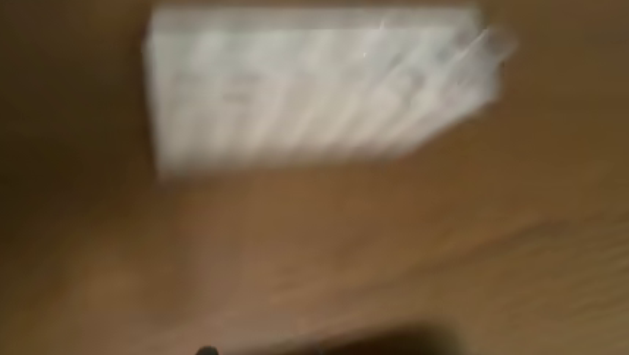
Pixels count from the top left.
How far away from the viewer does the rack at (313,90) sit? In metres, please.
0.252 m
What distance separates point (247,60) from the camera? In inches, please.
9.4 in
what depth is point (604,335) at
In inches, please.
14.3 in
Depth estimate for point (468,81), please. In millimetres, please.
273 mm
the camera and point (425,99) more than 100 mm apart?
Yes
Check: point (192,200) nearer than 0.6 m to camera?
Yes
